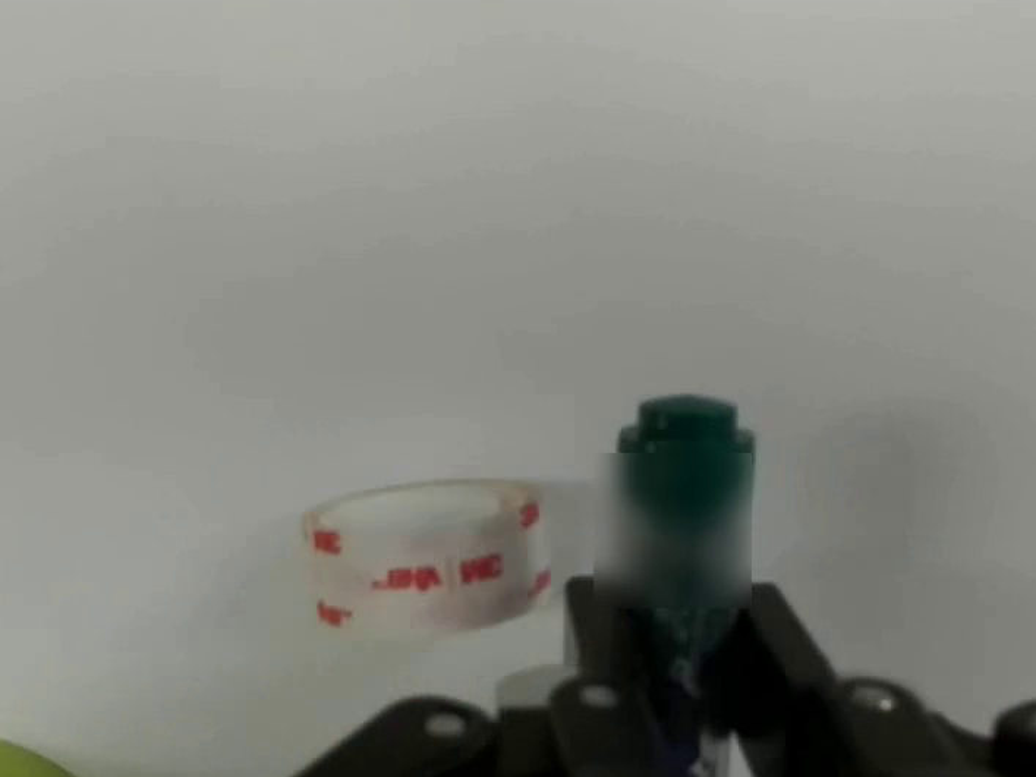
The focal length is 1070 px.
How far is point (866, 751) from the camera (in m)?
0.116
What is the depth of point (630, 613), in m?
0.155
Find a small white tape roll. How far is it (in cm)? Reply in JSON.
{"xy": [425, 550], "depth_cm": 17.6}
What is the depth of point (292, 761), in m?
0.232
